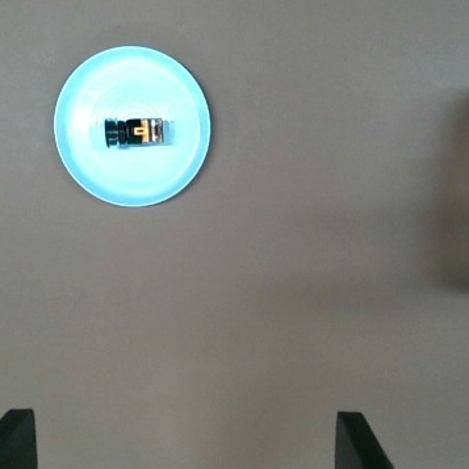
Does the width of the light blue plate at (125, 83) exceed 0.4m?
no
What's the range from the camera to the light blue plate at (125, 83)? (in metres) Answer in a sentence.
The depth is 0.600m.
